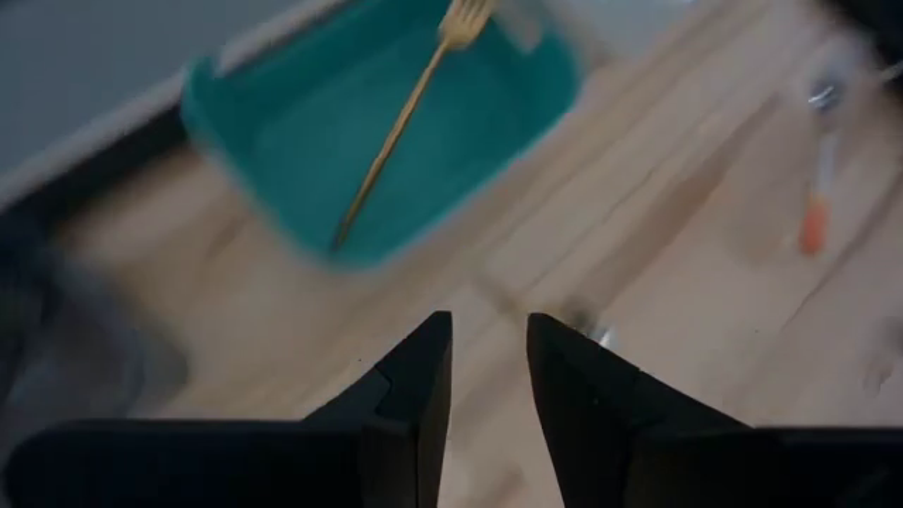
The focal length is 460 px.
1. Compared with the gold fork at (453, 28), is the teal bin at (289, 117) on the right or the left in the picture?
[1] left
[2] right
[1] left
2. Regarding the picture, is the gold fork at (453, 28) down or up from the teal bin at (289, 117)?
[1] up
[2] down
[1] up
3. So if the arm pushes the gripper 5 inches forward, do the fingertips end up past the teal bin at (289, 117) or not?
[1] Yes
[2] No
[2] No
